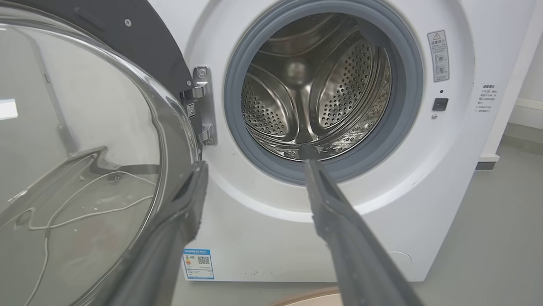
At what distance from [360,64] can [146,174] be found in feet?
2.231

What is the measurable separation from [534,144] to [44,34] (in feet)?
6.687

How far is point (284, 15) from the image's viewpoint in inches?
14.50

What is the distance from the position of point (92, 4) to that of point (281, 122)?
0.653 meters

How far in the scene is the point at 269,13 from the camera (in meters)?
0.371

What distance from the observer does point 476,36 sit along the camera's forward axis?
1.206 feet

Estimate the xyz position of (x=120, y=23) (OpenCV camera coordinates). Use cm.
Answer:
(-15.7, -13.5, 24.6)

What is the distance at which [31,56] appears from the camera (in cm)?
17.5

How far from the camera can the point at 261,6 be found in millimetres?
363

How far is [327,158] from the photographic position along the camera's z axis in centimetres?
52.0

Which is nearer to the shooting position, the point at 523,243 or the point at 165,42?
the point at 165,42

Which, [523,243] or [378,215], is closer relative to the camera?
[378,215]

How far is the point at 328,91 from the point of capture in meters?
0.789

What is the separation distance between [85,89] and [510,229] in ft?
3.903

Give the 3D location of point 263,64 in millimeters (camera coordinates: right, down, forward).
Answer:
(-26, -271, 758)

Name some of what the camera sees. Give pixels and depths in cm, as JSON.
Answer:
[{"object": "door", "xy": [51, 155], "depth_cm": 21.2}]

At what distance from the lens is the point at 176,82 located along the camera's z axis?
0.335 metres

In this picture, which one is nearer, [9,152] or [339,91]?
[9,152]
